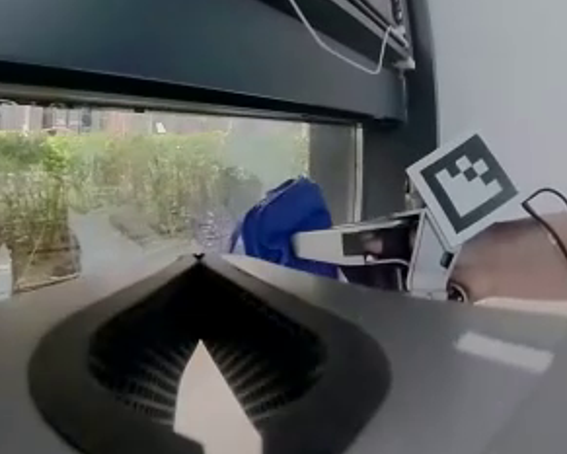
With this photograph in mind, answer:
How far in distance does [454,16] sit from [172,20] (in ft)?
1.586

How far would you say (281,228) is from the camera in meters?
0.293

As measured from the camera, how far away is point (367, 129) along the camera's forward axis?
483 millimetres

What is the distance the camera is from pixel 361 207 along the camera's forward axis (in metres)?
0.526

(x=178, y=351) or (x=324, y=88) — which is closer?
(x=178, y=351)

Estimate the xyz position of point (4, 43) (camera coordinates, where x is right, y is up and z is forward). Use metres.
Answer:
(-0.094, 0.055, 0.057)

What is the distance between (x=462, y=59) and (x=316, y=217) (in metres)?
0.360

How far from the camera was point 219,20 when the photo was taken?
0.128 m

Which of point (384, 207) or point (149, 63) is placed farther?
point (384, 207)

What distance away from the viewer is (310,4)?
17.9 centimetres

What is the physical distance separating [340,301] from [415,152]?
17.21 inches

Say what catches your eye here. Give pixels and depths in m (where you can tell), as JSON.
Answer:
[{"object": "thin cord", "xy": [310, 30]}, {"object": "cloth", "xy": [281, 219], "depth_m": 0.293}]

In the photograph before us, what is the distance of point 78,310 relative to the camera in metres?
0.068

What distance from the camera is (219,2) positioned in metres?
0.125

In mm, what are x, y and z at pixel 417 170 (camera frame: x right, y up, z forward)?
(98, 36, 215)

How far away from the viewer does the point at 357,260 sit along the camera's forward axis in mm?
259

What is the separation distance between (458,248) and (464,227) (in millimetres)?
15

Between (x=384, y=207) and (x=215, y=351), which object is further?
(x=384, y=207)
